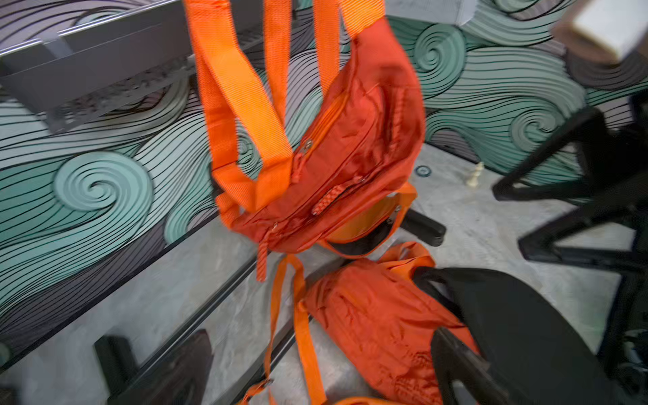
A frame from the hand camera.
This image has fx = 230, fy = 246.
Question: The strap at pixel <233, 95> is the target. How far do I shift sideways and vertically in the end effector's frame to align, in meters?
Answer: left: 0.077 meters, up: 0.080 meters

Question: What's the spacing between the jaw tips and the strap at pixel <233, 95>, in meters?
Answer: approx 0.195 meters

